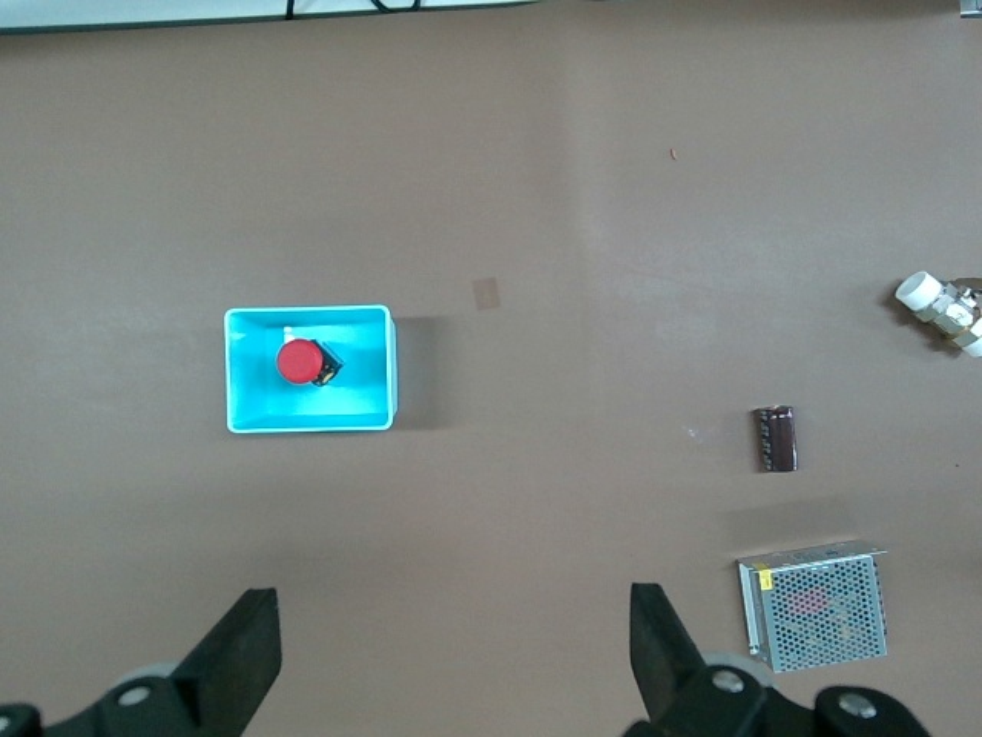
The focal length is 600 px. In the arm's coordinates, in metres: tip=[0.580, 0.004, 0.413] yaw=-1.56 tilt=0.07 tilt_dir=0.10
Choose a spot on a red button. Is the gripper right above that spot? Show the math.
Red button: at (301, 360)
Where the gripper would land: (489, 432)
Offset right in the picture ~ -0.157 m
Offset up in the picture ~ 0.074 m
Picture right, in the arm's axes = (cos(yaw), sin(yaw)) = (cos(-1.56), sin(-1.56)) = (0.011, -1.000)
Picture up, in the arm's axes = (-sin(yaw), cos(yaw)) = (1.000, 0.011)
Move = offset right * picture right + offset up * picture up = -0.157 * (0.011, -1.000) + 0.074 * (1.000, 0.011) = (0.072, 0.158) m
Target = tip + move = (0.580, 0.004) + (0.072, 0.158) = (0.652, 0.162) m
Distance to move = sqrt(0.072**2 + 0.158**2) = 0.174 m
Lined up (within 0.02 m)? 0.174 >= 0.02, so no
